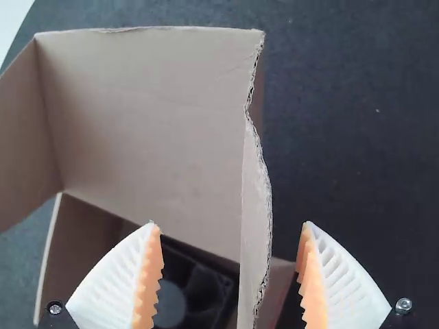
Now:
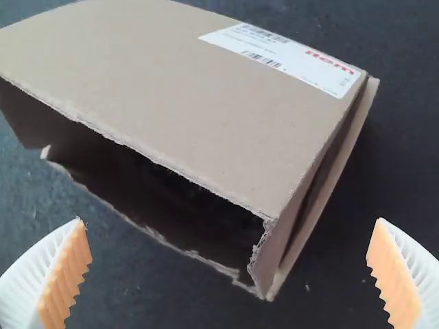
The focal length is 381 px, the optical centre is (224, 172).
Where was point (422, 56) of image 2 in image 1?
[365, 195]
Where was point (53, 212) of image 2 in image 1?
out of view
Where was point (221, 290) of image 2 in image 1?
out of view
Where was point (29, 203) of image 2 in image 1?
out of view
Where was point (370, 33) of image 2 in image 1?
[308, 180]
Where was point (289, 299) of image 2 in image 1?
out of view
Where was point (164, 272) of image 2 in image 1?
out of view
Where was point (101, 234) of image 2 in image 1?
out of view
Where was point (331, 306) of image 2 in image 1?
out of view
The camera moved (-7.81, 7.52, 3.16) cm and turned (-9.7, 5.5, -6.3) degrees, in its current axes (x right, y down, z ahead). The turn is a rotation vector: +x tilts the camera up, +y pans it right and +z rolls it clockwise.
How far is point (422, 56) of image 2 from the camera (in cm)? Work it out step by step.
In image 1: (365, 195)
Lens distortion: too large to triangulate
Estimated depth ≈ 25.2 cm
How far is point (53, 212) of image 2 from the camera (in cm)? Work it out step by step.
In image 1: out of view, so can't triangulate
Estimated depth ≈ 33.3 cm
